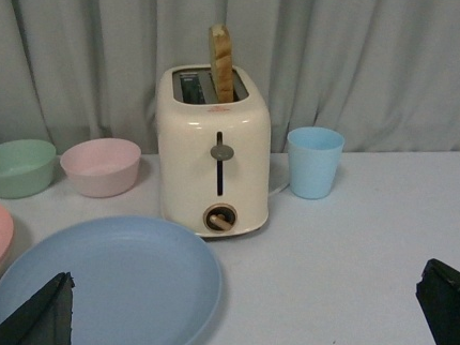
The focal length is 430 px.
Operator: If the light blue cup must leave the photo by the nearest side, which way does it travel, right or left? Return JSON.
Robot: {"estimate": "right"}
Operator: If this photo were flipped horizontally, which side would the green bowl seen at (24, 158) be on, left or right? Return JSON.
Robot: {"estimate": "right"}
